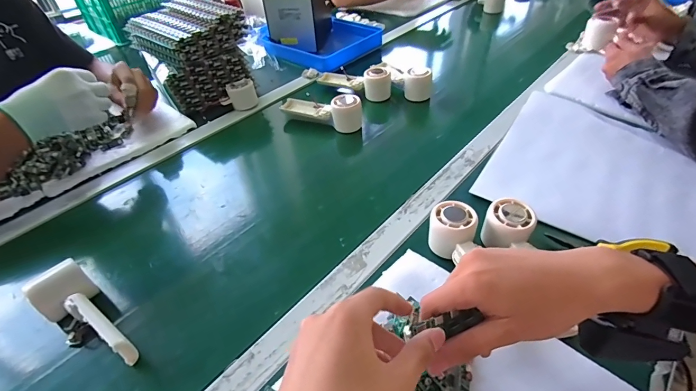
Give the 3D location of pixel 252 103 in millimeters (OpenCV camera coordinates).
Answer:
(-207, -198, 783)

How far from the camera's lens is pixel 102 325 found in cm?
38.7

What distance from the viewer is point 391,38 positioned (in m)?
1.298

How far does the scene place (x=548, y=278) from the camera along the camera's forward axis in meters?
0.255

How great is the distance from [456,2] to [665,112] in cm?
89.0

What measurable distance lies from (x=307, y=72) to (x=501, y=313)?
2.491ft

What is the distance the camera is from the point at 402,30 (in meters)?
1.299

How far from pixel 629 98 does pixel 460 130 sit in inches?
12.48

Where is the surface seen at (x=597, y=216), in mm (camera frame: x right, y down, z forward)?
(362, 30, 529)

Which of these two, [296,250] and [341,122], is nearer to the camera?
[296,250]

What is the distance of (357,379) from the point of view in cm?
19.3

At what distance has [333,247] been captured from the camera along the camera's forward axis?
49.6 centimetres

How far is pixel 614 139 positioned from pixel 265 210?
1.926 ft

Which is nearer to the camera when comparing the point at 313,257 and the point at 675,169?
the point at 313,257

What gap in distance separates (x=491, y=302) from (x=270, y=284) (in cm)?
28.9

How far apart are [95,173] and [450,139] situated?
2.078 ft

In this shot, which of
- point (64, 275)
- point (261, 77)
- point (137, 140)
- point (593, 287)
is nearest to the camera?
point (593, 287)

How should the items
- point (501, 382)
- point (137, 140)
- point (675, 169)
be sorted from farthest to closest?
point (137, 140) → point (675, 169) → point (501, 382)

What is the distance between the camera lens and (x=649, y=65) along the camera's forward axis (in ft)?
2.192

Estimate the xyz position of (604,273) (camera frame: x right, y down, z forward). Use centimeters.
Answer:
(17.4, 5.3, 24.7)

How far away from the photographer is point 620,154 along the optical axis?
0.586 m

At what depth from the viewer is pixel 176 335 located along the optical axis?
416 millimetres

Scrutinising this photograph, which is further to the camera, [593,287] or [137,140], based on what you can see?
[137,140]
